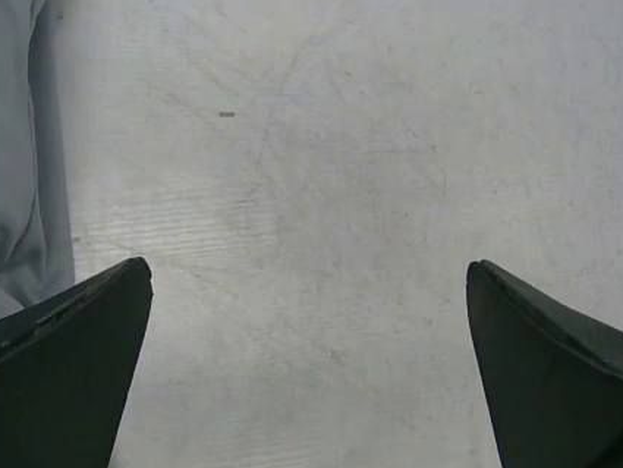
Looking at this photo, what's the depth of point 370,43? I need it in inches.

I'd estimate 16.3 in.

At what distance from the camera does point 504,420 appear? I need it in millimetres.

Around 120 mm.

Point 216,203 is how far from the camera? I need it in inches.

Depth: 14.8 in.

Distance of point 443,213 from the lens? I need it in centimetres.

It's 40.7 cm away.

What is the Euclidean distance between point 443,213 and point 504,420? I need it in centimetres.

Estimated: 29.6 cm.

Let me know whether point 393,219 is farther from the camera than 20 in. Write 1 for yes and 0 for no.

0

